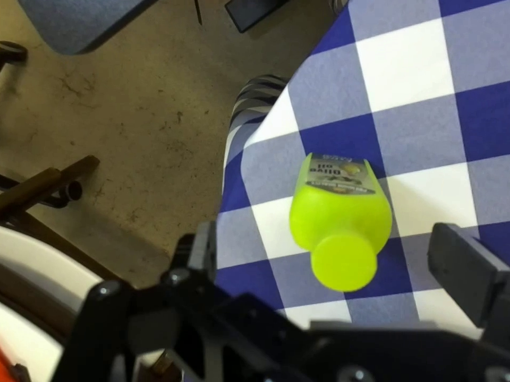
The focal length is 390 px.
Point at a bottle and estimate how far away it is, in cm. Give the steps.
Pixel: (341, 213)
Edge pixels: (289, 210), (389, 235)
Size in pixels = √((389 − 289)² + (235 − 210)²) = 103 px
Real size ≈ 3.9 cm
Depth = focal length × real size ÷ size in pixels = 390 × 3.9 ÷ 103 = 14.8 cm
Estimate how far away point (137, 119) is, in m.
1.09
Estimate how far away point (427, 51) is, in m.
0.21
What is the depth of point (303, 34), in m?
0.94
